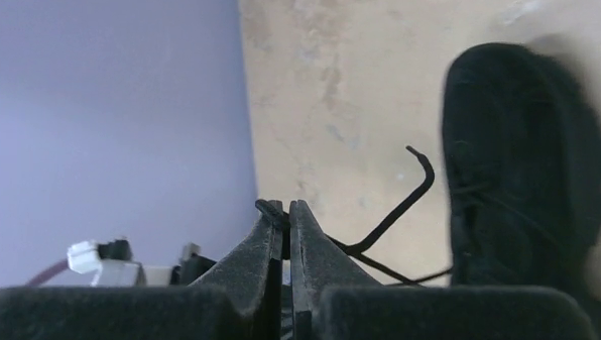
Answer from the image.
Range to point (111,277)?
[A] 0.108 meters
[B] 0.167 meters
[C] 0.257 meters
[C] 0.257 meters

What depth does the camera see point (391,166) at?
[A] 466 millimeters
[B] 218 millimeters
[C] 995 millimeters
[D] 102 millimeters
[A] 466 millimeters

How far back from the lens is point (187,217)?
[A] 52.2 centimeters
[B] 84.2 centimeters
[B] 84.2 centimeters

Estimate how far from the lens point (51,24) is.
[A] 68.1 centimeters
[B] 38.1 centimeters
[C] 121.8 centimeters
[A] 68.1 centimeters

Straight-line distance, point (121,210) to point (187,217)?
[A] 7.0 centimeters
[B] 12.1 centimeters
[B] 12.1 centimeters

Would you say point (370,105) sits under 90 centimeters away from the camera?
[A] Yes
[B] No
[A] Yes

